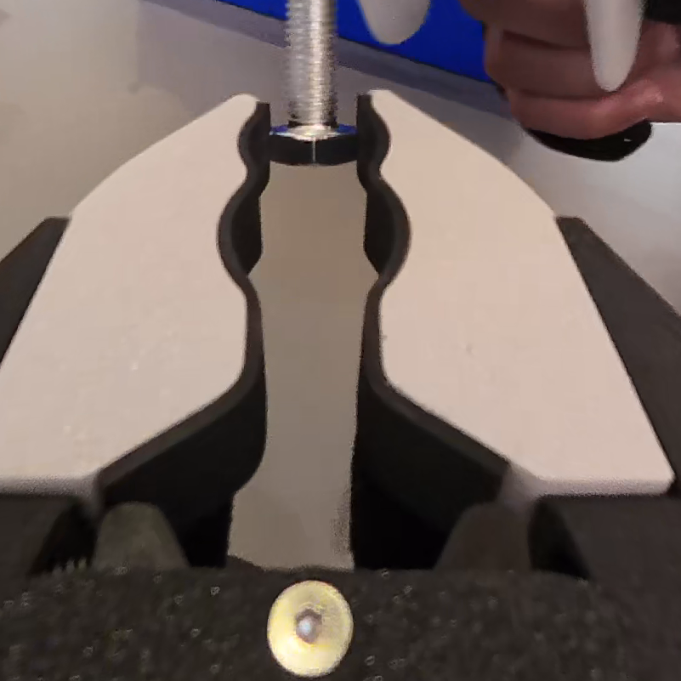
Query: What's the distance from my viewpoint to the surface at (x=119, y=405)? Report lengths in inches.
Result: 2.9 in
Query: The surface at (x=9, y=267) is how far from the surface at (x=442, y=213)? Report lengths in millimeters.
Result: 57 mm
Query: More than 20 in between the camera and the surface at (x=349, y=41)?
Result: no
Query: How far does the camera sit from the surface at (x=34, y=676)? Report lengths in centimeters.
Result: 5.4 cm
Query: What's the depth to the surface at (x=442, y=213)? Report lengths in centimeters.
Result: 9.4 cm
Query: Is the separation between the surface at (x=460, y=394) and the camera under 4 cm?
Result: no
